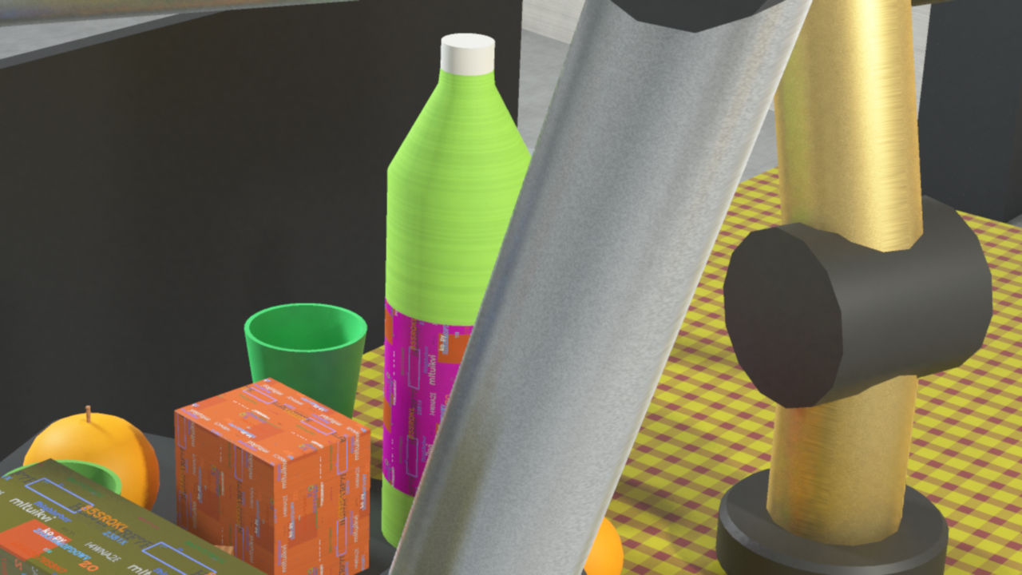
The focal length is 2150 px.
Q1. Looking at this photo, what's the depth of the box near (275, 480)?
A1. ~1.20 metres.

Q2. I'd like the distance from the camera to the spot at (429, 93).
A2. ~2.07 metres.

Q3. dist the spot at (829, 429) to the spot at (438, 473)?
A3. ~0.46 metres.

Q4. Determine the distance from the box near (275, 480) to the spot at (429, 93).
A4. ~0.92 metres.

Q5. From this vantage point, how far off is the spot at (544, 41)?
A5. ~4.97 metres.

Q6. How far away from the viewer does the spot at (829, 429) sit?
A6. ~1.23 metres.

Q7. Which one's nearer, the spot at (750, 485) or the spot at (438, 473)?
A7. The spot at (438, 473).

